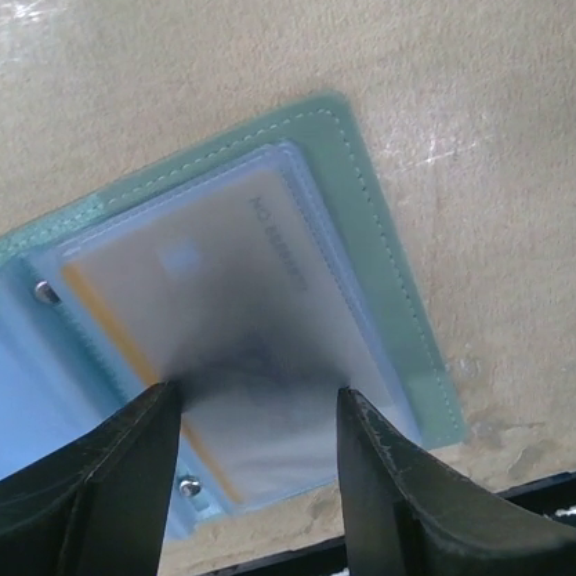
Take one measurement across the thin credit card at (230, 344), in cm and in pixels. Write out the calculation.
True span ~ 6.7 cm
Endpoints: (127, 394), (356, 284)
Span in pixels = sqrt((356 - 127)**2 + (394 - 284)**2) = 254 px
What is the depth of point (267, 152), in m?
0.129
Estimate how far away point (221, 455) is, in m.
0.170
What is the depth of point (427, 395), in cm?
16.8
